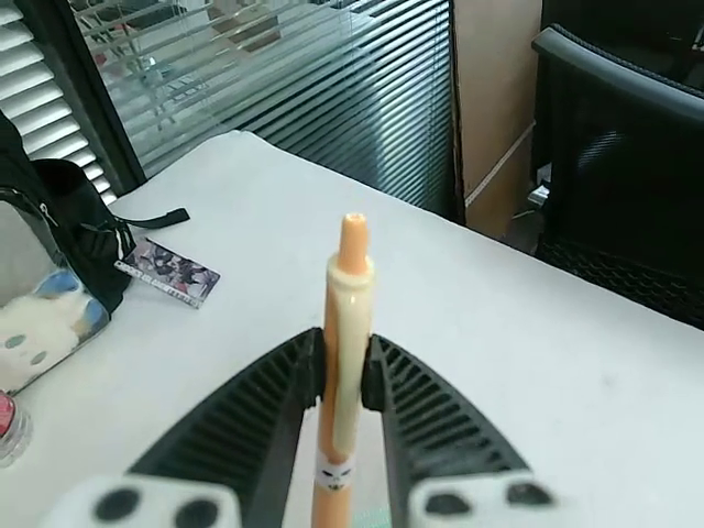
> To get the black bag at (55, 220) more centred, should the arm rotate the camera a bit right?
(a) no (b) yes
(a)
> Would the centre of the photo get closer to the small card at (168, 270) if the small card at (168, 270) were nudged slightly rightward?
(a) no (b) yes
(b)
